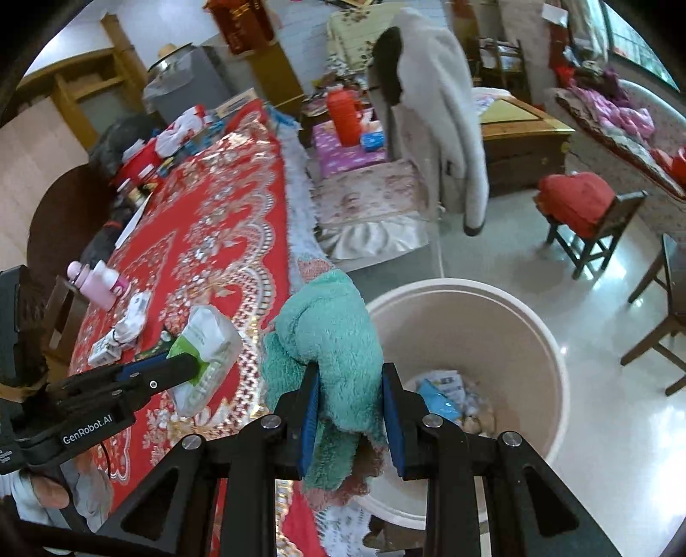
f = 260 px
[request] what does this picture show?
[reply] a black gripper at a teal fluffy cloth beside a red-covered table and an open bin in a messy room.
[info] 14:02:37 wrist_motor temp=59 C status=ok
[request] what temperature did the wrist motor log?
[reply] the wrist motor logged 59 c.
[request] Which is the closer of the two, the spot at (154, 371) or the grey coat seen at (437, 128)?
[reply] The spot at (154, 371).
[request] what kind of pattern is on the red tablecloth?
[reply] ornate pale floral swirls
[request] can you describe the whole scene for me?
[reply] it's a cluttered room seen from a gripper, with a long table under a red patterned cloth covered in bottles, packets and other odds and ends. the gripper is at a fluffy teal cloth near an open bin with some rubbish in it. behind that there are chairs, a coat hanging over a chair, a wooden table and a sofa piled with fabric.
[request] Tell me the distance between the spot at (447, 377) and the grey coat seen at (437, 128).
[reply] It's about 480 millimeters.
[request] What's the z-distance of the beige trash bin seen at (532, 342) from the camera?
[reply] Around 236 millimeters.
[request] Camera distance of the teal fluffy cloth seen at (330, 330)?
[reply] Estimated at 117 millimeters.
